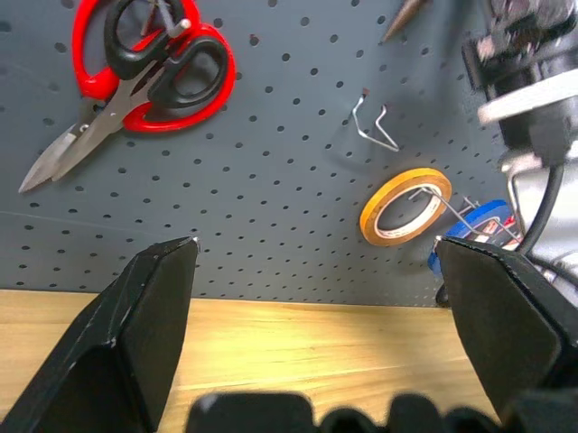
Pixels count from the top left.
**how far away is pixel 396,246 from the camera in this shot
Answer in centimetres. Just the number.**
44.8

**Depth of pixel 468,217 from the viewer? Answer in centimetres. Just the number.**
42.3

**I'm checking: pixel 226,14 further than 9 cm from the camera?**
Yep.

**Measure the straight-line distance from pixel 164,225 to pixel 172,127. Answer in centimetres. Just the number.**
10.8

